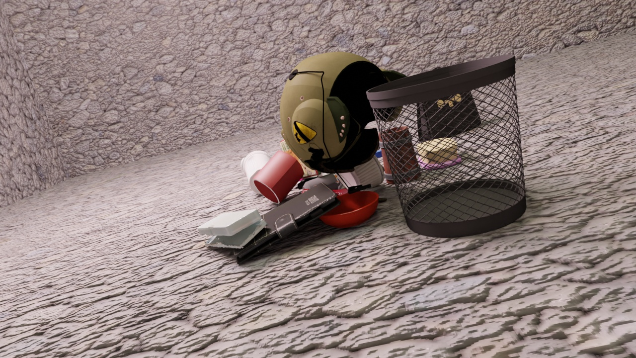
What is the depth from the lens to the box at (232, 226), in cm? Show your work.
Edge pixels: (198, 231), (265, 222)
Actual size parallel to the image plane ≈ 12.8 cm
Size in the image = sqrt((265 - 198)^2 + (231 - 222)^2) = 68 px
Focal length ≈ 460 px
Distance = focal length * actual size / size in the image = 460 * 12.8 / 68 = 86.6 cm
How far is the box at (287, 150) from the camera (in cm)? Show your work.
Edge pixels: (279, 142), (316, 176)
Actual size parallel to the image plane ≈ 12.4 cm
Size in the image = sqrt((316 - 279)^2 + (176 - 142)^2) = 50 px
Distance = focal length * actual size / size in the image = 460 * 12.4 / 50 = 114.1 cm
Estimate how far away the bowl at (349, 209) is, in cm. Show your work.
Edge pixels: (320, 217), (377, 208)
Actual size parallel to the image plane ≈ 10.6 cm
Size in the image = sqrt((377 - 320)^2 + (217 - 208)^2) = 58 px
Distance = focal length * actual size / size in the image = 460 * 10.6 / 58 = 84.1 cm
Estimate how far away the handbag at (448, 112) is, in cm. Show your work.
Edge pixels: (417, 125), (477, 109)
Actual size parallel to the image plane ≈ 18.0 cm
Size in the image = sqrt((477 - 417)^2 + (125 - 109)^2) = 62 px
Distance = focal length * actual size / size in the image = 460 * 18.0 / 62 = 133.5 cm
